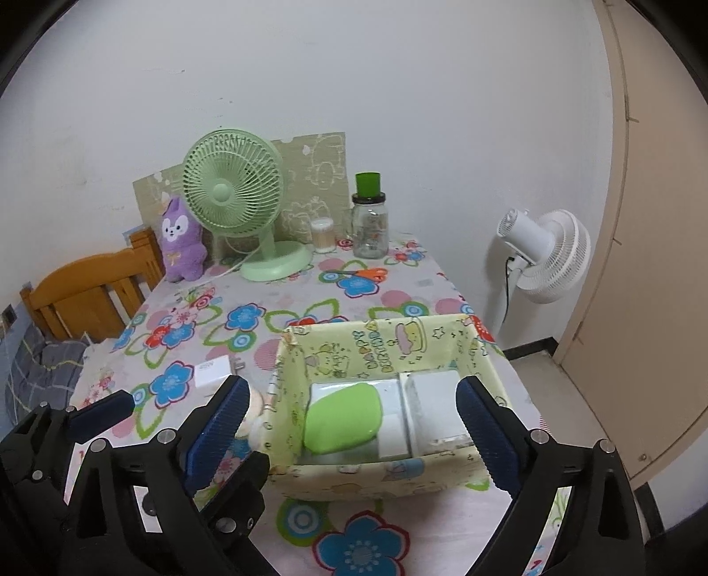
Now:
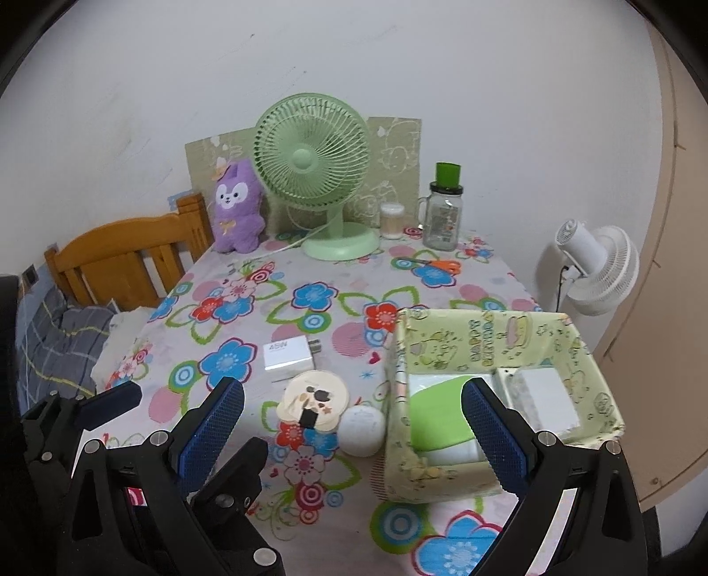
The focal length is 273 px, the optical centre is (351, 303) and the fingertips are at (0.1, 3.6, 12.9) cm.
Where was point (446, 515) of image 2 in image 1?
[345, 514]
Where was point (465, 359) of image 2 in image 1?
[361, 367]
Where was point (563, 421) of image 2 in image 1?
[455, 426]
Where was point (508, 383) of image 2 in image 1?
[407, 388]
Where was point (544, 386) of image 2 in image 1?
[437, 391]
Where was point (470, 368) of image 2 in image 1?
[370, 375]
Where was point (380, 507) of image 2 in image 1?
[285, 503]
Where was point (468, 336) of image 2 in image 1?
[356, 345]
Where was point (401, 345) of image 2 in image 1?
[277, 361]
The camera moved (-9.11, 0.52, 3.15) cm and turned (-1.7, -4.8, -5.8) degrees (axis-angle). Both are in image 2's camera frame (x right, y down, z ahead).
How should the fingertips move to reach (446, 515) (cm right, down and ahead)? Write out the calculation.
Match in image 1: (345, 514)
Lens distortion: too large to triangulate
Estimated depth ~ 17.5 cm
Right of the camera ~ 8.3 cm
Down from the camera ~ 18.5 cm
From the fingertips = (right, down, depth) - fingertips = (8.3, 18.5, 17.5) - (0.1, 3.6, 12.9) = (8.2, 14.9, 4.6) cm
Is that point where the fingertips would close? no
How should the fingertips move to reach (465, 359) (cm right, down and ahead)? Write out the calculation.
Match in image 1: (361, 367)
Lens distortion: too large to triangulate
Estimated depth ~ 26.8 cm
Right of the camera ~ 12.0 cm
Down from the camera ~ 5.9 cm
From the fingertips = (right, down, depth) - fingertips = (12.0, 5.9, 26.8) - (0.1, 3.6, 12.9) = (11.9, 2.3, 13.9) cm
Is that point where the fingertips would close? no
